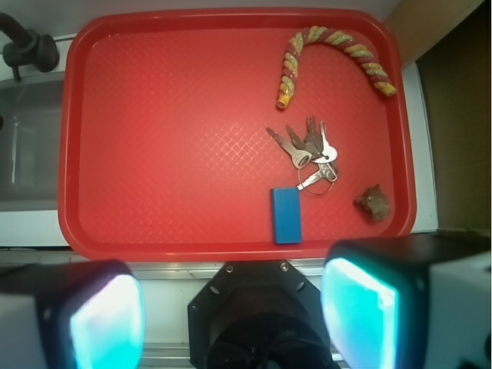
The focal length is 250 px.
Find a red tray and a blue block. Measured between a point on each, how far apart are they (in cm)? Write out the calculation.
Red tray: pixel (154, 138), depth: about 29.4 cm
Blue block: pixel (286, 216), depth: about 27.6 cm
Offset in the image plane: about 17.4 cm
Depth offset = 29.4 - 27.6 = 1.8 cm
Straight-line distance = sqrt(offset in the image plane^2 + depth offset^2) = sqrt(17.4^2 + 1.8^2) = 17.5 cm
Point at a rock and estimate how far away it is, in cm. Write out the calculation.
Pixel: (373, 201)
Edge pixels: (365, 191), (387, 217)
Size in pixels = sqrt((387 - 365)^2 + (217 - 191)^2) = 34 px
Physical size: about 3.5 cm
Depth = focal length * physical size / size in pixels = 250 * 3.5 / 34 = 25.7 cm
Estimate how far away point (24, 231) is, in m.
0.288
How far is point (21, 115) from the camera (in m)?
0.299
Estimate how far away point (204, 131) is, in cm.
29.5
